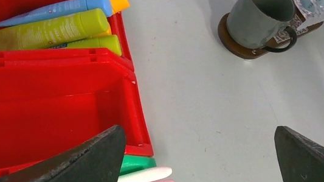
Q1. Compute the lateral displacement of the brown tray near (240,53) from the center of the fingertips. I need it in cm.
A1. right: 7.1cm

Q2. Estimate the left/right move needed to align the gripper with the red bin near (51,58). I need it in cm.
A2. left: 16.1cm

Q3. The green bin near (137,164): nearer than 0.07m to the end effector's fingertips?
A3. nope

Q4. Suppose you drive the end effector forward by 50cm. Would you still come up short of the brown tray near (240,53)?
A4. nope

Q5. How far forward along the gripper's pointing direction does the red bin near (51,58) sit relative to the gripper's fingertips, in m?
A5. about 0.135m

